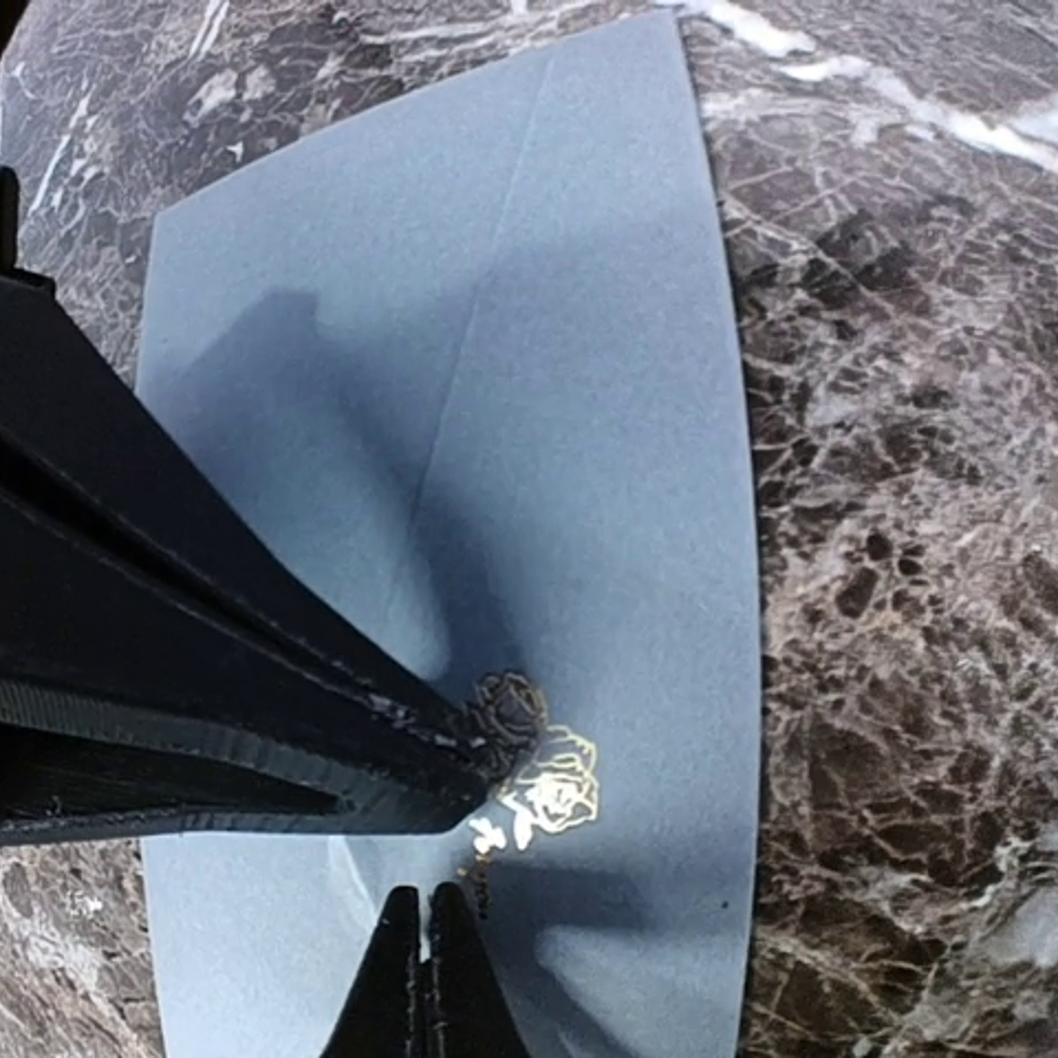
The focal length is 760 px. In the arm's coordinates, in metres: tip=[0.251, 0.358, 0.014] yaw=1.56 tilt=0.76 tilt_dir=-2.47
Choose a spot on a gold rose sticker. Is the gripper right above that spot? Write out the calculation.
Gold rose sticker: pixel (547, 794)
Going straight down, the gripper lands at: (444, 902)
Offset right in the picture ≈ 0.016 m
Offset up in the picture ≈ 0.018 m
Picture right, in the arm's axes = (cos(yaw), sin(yaw)) = (cos(1.56), sin(1.56)) = (0.011, 1.000)
Picture up, in the arm's axes = (-sin(yaw), cos(yaw)) = (-1.000, 0.011)
Move = offset right × picture right + offset up × picture up = 0.016 × (0.011, 1.000) + 0.018 × (-1.000, 0.011) = (-0.018, 0.016) m
Target = tip + move = (0.251, 0.358) + (-0.018, 0.016) = (0.233, 0.374) m
Distance to move = √((-0.018)² + 0.016²) = 0.024 m
Lined up (within 0.02 m)? 0.024 ≥ 0.02, so no
